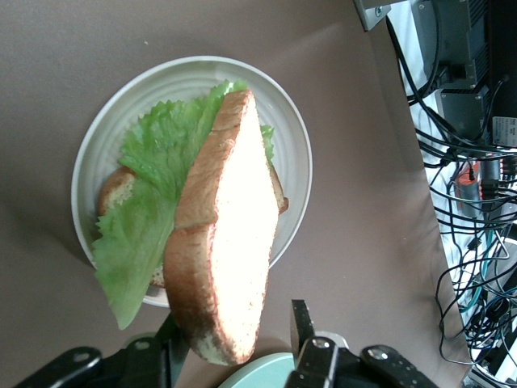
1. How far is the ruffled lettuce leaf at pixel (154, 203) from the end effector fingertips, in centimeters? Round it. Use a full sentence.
The ruffled lettuce leaf at pixel (154, 203) lies roughly 9 centimeters from the fingertips.
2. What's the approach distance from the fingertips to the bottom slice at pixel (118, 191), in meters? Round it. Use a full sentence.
The along-axis distance from the fingertips to the bottom slice at pixel (118, 191) works out to 0.04 meters.
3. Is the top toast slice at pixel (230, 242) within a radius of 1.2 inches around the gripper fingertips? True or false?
false
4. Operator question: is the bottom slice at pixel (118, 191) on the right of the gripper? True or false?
false
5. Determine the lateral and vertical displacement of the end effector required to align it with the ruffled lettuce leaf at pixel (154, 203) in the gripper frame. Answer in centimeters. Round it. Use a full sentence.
The alignment correction needed for the ruffled lettuce leaf at pixel (154, 203) in the tool frame is 6 centimeters left and 6 centimeters up.
